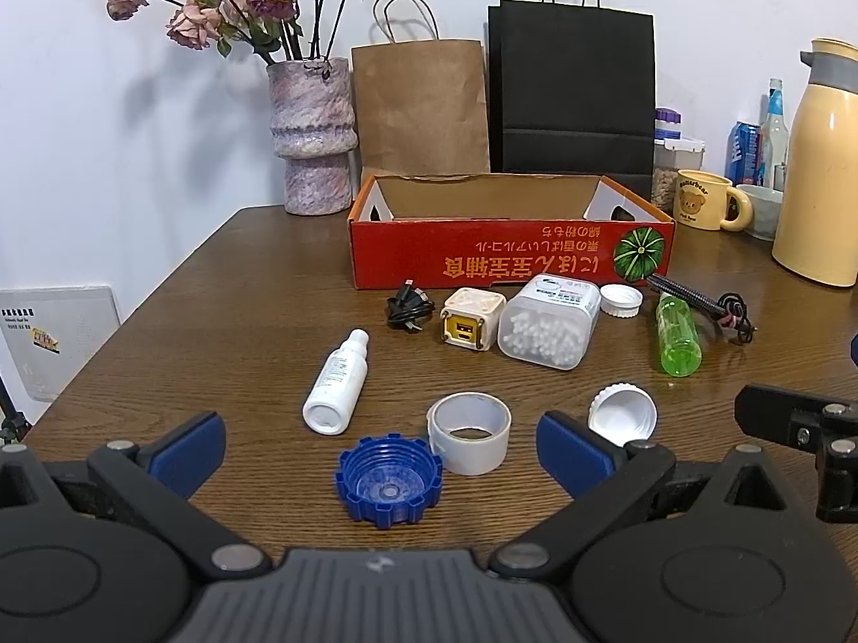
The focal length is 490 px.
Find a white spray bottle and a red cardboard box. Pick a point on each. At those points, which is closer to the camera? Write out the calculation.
White spray bottle: pixel (336, 385), depth ≈ 29.4 cm
Red cardboard box: pixel (510, 258), depth ≈ 45.8 cm
Comparison: 29.4 < 45.8
Closer to the camera: white spray bottle
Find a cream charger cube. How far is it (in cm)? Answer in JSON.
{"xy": [470, 320], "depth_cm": 36.6}
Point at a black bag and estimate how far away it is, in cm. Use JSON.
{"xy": [572, 97], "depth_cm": 65.4}
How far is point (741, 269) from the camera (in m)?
0.49
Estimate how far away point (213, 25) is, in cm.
56.0
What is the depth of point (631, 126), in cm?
66.0
